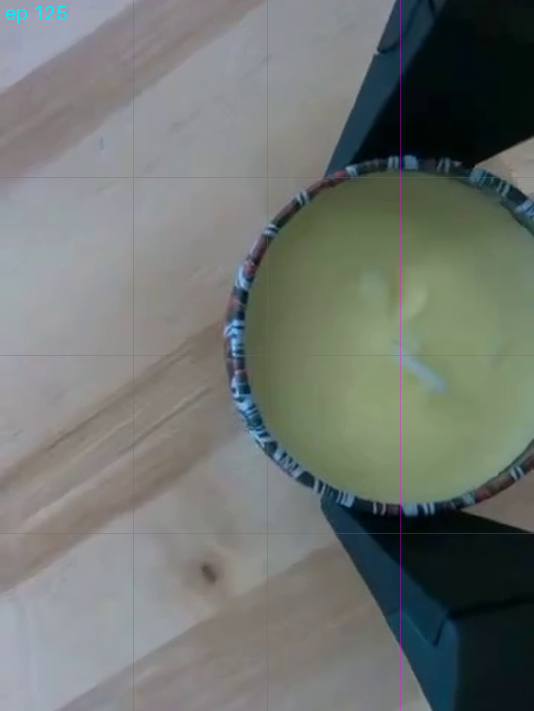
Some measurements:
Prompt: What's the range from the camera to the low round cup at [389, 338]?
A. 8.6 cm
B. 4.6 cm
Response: A

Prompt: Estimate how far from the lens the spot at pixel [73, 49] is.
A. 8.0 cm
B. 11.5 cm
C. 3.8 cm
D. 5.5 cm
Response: B

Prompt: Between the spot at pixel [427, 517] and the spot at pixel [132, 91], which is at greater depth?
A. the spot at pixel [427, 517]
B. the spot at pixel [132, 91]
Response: B

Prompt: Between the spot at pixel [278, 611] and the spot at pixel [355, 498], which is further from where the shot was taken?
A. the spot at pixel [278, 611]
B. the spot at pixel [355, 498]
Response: A

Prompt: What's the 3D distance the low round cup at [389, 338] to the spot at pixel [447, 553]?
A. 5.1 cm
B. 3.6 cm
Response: B

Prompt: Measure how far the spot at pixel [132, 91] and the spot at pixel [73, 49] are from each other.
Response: 1.7 cm

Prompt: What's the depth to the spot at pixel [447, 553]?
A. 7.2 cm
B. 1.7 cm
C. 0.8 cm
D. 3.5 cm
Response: A

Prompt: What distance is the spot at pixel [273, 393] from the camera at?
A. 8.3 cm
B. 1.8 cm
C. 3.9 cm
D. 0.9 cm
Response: A

